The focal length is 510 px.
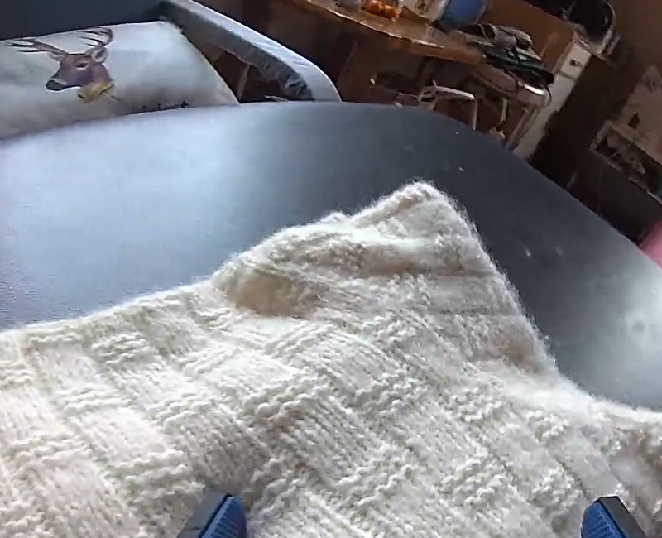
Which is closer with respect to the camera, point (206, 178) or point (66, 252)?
point (66, 252)

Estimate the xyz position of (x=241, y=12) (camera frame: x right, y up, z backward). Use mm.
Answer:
(-265, 709, -1262)

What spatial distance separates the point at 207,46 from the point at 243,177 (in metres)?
0.547

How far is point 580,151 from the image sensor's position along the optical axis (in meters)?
2.479

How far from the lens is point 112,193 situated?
12.57 inches

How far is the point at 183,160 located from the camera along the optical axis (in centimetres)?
37.6

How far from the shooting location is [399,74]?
1330 mm

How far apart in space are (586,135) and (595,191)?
0.335m

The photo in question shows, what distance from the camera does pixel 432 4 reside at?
1.417 metres

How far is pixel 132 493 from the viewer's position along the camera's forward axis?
0.342 ft

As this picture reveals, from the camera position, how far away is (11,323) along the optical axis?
0.215 m

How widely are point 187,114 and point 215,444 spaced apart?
1.292ft

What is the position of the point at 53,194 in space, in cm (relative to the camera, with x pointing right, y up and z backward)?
(-18.4, 5.5, -30.0)

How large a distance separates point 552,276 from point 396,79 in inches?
39.54

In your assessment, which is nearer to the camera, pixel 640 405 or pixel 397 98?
pixel 640 405

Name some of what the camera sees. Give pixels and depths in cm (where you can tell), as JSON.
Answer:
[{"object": "deer-print cushion", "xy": [74, 77], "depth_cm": 61.5}, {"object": "black leather-look table", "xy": [83, 209], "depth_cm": 29.7}, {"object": "cream knit sweater", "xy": [281, 433]}]

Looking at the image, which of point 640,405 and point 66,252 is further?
point 640,405

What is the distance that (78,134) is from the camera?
0.366 meters
